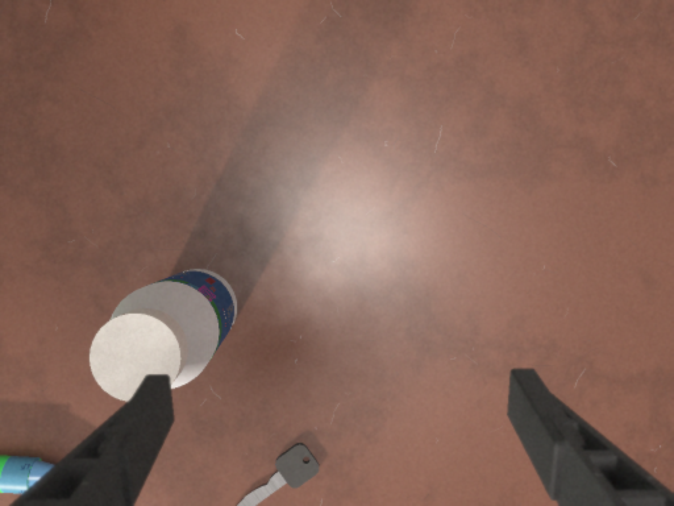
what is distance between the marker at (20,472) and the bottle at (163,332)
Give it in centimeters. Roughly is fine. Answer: 17
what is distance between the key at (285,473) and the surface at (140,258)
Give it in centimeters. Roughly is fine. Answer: 14
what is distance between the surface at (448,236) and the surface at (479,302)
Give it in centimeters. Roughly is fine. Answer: 4
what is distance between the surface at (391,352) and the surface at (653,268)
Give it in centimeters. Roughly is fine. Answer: 16
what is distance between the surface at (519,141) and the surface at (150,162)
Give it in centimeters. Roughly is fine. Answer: 20
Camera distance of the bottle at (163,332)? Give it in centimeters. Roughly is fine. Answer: 20
